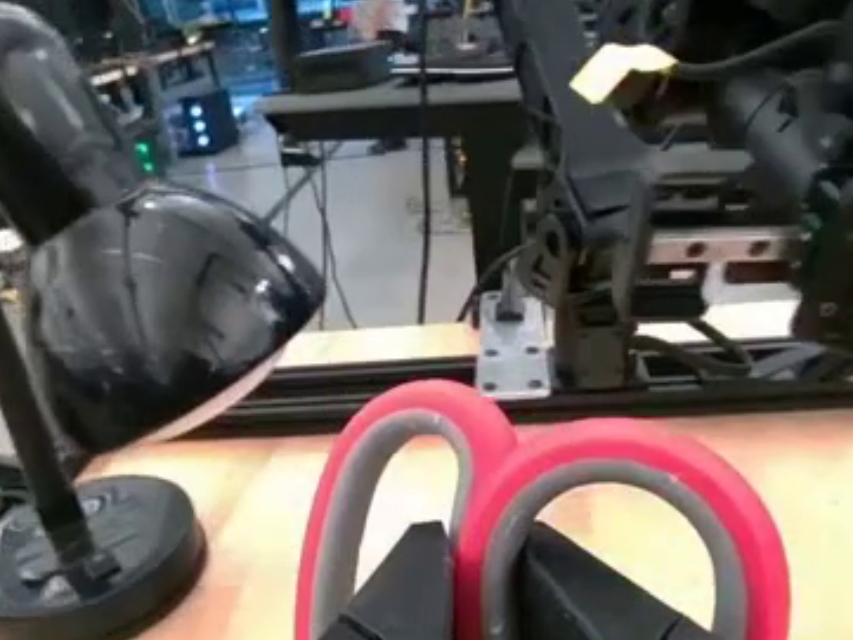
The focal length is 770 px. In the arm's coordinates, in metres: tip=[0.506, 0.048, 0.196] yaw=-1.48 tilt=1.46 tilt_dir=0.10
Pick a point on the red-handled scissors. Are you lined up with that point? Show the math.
Red-handled scissors: pixel (516, 475)
Spot straight below the gripper: (481, 547)
Error right in the picture ~ 0.005 m
Error up in the picture ~ -0.010 m, after correcting for the viewing angle (in raw pixels, the point is above the landing spot)
Picture right, in the arm's axes = (cos(yaw), sin(yaw)) = (cos(-1.48), sin(-1.48)) = (0.091, -0.996)
Picture up, in the arm's axes = (-sin(yaw), cos(yaw)) = (0.996, 0.091)
Move = error right * picture right + error up * picture up = 0.005 * (0.091, -0.996) + (-0.010) * (0.996, 0.091) = (-0.010, -0.006) m
Target = tip + move = (0.506, 0.048) + (-0.010, -0.006) = (0.496, 0.042) m
Length of the move = sqrt((-0.010)**2 + (-0.006)**2) = 0.012 m
Lined up (within 0.02 m)? 0.012 < 0.02, so yes
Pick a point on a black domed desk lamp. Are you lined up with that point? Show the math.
Black domed desk lamp: pixel (176, 291)
Spot straight below the gripper: (481, 547)
Error right in the picture ~ -0.100 m
Error up in the picture ~ 0.191 m
Picture right, in the arm's axes = (cos(yaw), sin(yaw)) = (cos(-1.48), sin(-1.48)) = (0.091, -0.996)
Picture up, in the arm's axes = (-sin(yaw), cos(yaw)) = (0.996, 0.091)
Move = error right * picture right + error up * picture up = -0.100 * (0.091, -0.996) + 0.191 * (0.996, 0.091) = (0.181, 0.117) m
Target = tip + move = (0.506, 0.048) + (0.181, 0.117) = (0.687, 0.165) m
Length of the move = sqrt(0.181**2 + 0.117**2) = 0.216 m
Lined up (within 0.02 m)? 0.216 >= 0.02, so no
